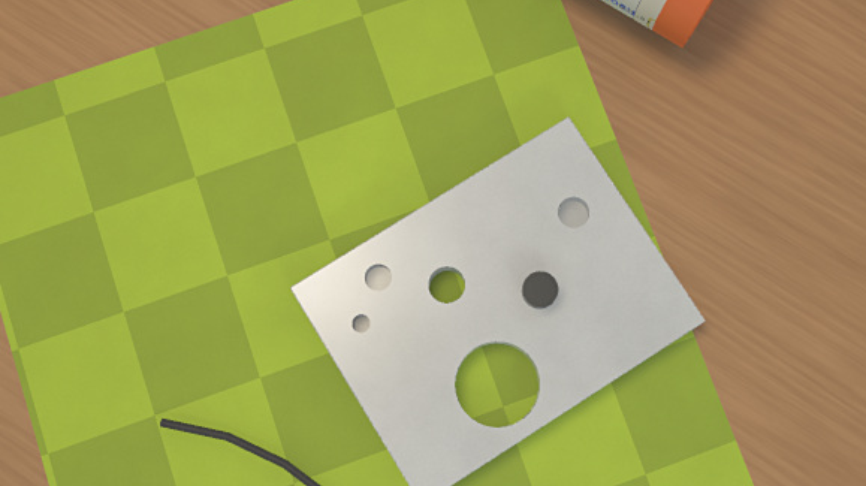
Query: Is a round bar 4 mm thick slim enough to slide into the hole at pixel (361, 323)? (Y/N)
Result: Y
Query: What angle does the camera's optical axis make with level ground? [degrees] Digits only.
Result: 80
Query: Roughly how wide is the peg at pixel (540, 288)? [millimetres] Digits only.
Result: 15
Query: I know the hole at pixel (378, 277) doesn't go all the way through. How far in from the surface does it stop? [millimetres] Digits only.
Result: 8
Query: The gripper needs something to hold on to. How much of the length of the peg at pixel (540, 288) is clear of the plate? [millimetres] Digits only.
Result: 7
